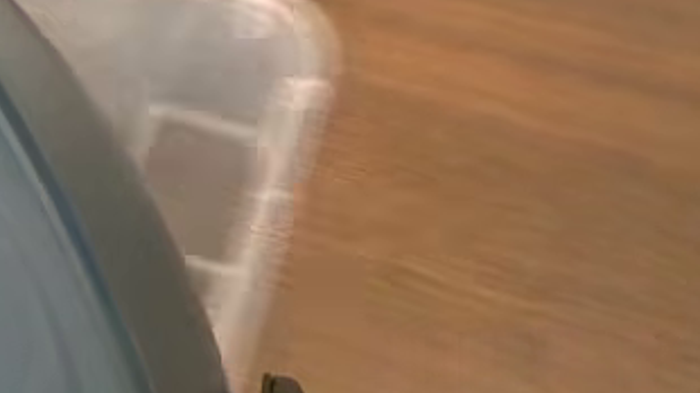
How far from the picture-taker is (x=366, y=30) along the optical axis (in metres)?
0.422

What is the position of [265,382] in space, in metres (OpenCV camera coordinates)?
(-0.013, 0.027, 0.107)

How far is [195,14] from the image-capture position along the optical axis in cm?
41.4

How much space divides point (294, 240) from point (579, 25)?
0.202 metres

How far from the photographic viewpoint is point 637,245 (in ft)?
1.341

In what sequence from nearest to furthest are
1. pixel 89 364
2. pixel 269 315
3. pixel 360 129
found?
pixel 89 364 → pixel 269 315 → pixel 360 129

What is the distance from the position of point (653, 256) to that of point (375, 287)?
0.142 metres

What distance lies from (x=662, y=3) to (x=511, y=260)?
0.176 metres

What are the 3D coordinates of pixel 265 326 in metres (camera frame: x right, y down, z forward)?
(-0.044, 0.066, 0.378)

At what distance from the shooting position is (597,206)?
1.350 ft

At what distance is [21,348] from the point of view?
0.384 ft

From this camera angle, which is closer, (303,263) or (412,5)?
(303,263)

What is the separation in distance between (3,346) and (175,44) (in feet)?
1.033

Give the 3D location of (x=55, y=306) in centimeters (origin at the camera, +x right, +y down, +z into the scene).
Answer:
(-4.8, 1.8, 11.5)

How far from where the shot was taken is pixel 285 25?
418mm

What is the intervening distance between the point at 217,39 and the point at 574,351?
24.8 centimetres

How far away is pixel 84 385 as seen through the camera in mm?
116

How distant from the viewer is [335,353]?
1.242 ft

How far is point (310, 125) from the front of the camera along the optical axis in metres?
0.405

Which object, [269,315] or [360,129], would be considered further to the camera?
[360,129]

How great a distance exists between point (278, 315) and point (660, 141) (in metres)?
0.223

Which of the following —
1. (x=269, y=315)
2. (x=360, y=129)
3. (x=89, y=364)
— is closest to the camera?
(x=89, y=364)

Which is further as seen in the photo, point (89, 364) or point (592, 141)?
point (592, 141)
